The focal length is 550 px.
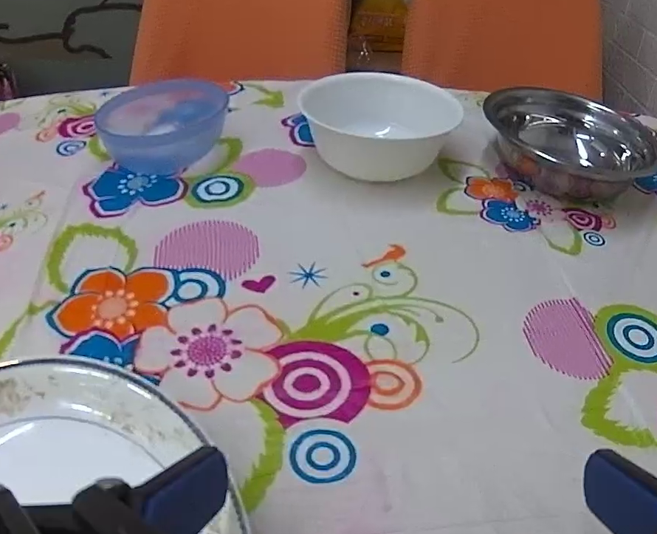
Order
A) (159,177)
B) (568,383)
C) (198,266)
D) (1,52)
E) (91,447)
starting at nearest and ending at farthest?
(91,447) < (568,383) < (198,266) < (159,177) < (1,52)

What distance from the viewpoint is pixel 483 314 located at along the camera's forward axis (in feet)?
0.948

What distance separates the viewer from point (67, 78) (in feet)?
4.811

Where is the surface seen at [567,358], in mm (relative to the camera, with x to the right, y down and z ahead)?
(123, 47, 264)

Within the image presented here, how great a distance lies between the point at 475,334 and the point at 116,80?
5.001ft

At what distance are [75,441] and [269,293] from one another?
0.439ft

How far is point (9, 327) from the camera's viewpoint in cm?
27.3

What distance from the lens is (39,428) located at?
20.1cm

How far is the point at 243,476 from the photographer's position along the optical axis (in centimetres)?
21.3

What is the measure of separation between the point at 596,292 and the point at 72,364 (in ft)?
0.936

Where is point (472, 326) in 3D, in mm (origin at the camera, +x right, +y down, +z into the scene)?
(76, 31, 281)

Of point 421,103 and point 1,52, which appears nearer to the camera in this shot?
point 421,103

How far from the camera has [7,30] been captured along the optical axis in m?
1.345

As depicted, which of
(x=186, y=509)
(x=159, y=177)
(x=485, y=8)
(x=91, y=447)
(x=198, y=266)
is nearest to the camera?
(x=186, y=509)

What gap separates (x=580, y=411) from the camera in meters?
0.238

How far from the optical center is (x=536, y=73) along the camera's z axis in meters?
0.912

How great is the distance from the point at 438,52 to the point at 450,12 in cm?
7.8

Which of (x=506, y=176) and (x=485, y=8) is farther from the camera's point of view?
(x=485, y=8)

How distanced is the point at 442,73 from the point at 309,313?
0.754m

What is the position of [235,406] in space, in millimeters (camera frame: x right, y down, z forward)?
(-43, 62, 241)

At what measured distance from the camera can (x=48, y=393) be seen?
8.03 inches

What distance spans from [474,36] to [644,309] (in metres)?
0.740

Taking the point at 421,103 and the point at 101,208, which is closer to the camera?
the point at 101,208
